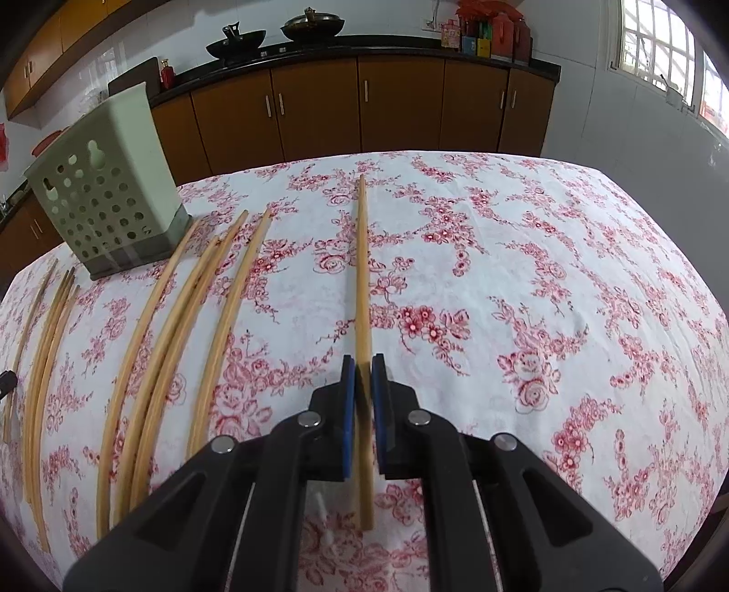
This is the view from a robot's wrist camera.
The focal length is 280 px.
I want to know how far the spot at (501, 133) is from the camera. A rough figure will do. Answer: 123 centimeters
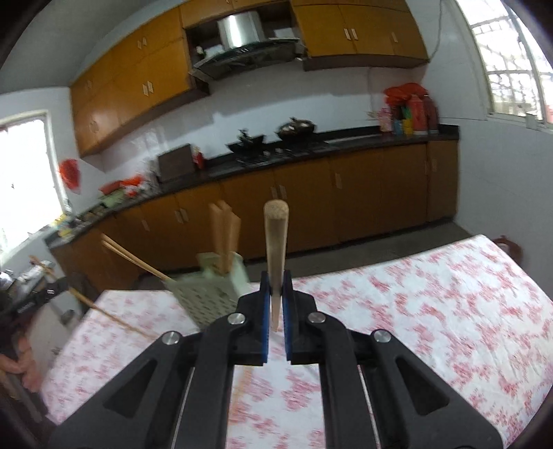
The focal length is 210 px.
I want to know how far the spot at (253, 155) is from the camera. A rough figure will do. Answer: 154 centimeters
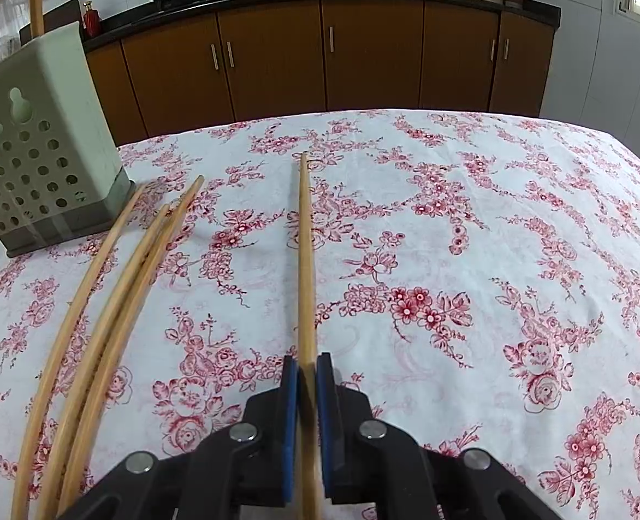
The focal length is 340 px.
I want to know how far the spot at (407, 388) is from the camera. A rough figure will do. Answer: 12 centimeters
